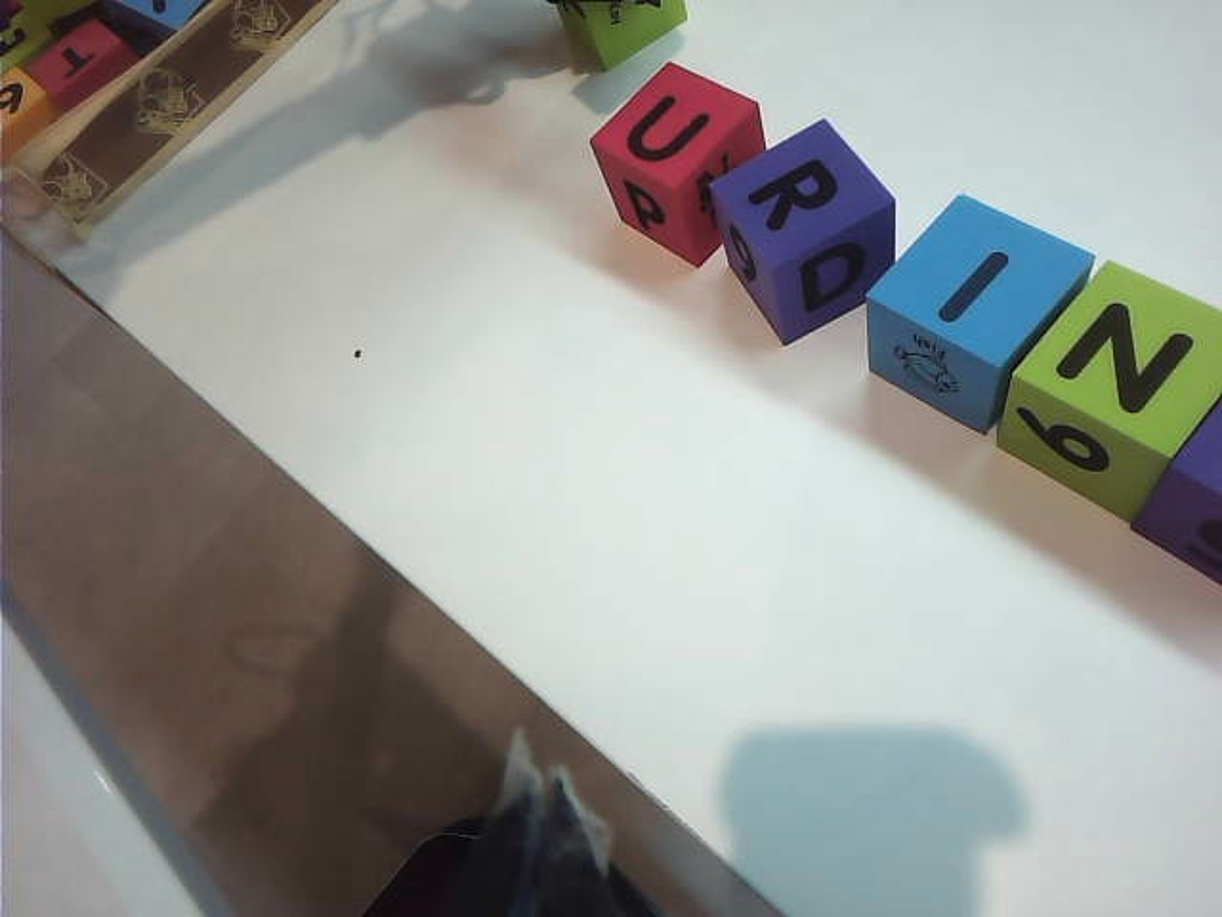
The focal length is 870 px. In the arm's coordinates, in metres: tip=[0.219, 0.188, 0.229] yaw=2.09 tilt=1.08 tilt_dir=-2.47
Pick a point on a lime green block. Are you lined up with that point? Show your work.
Lime green block: at (1114, 390)
Where the gripper would land if it went straight down: (770, 891)
Offset right in the picture ≈ 0.115 m
Offset up in the picture ≈ 0.131 m
Picture right, in the arm's axes = (cos(yaw), sin(yaw)) = (cos(2.09), sin(2.09)) = (-0.496, 0.868)
Picture up, in the arm's axes = (-sin(yaw), cos(yaw)) = (-0.868, -0.496)
Move = offset right × picture right + offset up × picture up = 0.115 × (-0.496, 0.868) + 0.131 × (-0.868, -0.496) = (-0.171, 0.035) m
Goal = tip + move = (0.219, 0.188) + (-0.171, 0.035) = (0.048, 0.223) m
Distance to move = √((-0.171)² + 0.035²) = 0.175 m
Lined up (within 0.02 m)? 0.175 ≥ 0.02, so no
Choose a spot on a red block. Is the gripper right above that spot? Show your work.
Red block: at (684, 128)
Where the gripper would land if it went straight down: (770, 891)
Offset right in the picture ≈ -0.011 m
Offset up in the picture ≈ 0.271 m
Picture right, in the arm's axes = (cos(yaw), sin(yaw)) = (cos(2.09), sin(2.09)) = (-0.496, 0.868)
Picture up, in the arm's axes = (-sin(yaw), cos(yaw)) = (-0.868, -0.496)
Move = offset right × picture right + offset up × picture up = -0.011 × (-0.496, 0.868) + 0.271 × (-0.868, -0.496) = (-0.230, -0.144) m
Goal = tip + move = (0.219, 0.188) + (-0.230, -0.144) = (-0.011, 0.044) m
Distance to move = √((-0.230)² + (-0.144)²) = 0.271 m
Lined up (within 0.02 m)? 0.271 ≥ 0.02, so no
